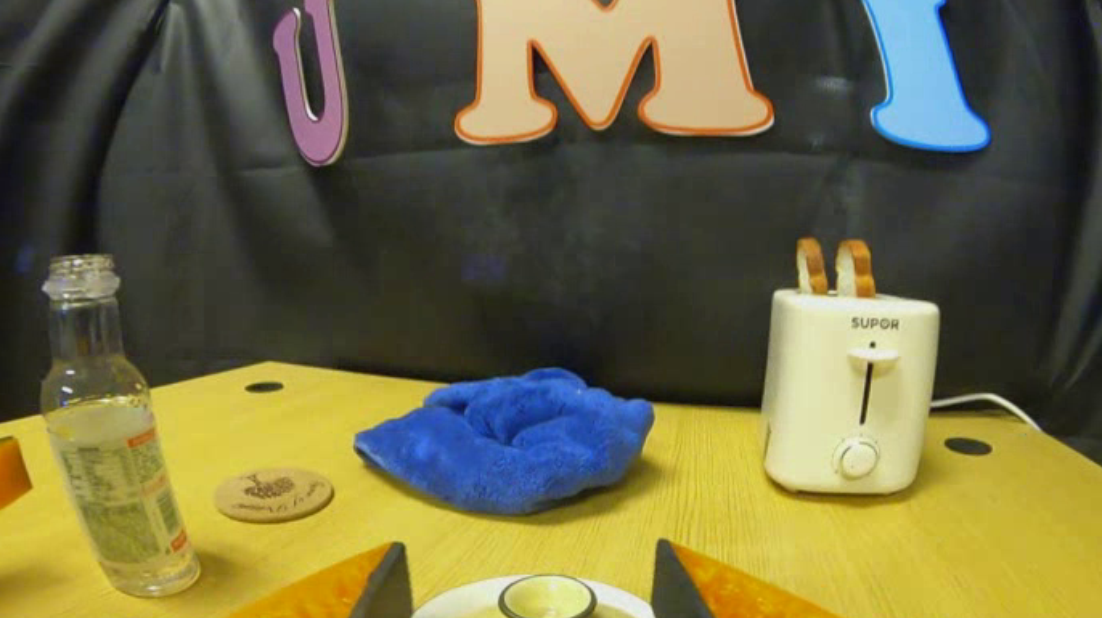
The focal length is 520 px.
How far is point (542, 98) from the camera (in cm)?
57.9
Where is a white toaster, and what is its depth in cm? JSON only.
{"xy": [848, 390], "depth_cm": 34.4}
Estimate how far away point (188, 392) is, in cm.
61.0
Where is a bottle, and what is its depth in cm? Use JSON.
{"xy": [111, 430], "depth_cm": 17.6}
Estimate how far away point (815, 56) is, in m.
0.485
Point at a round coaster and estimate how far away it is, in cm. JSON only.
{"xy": [273, 495], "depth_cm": 33.7}
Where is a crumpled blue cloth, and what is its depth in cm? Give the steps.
Location: (511, 437)
Edges: (374, 468), (651, 423)
Span in pixels = √((651 - 374)² + (468 - 423)²) = 281 px
True span ≈ 22.7 cm
Depth = focal length · true span / span in pixels = 520 · 22.7 / 281 = 42.0 cm
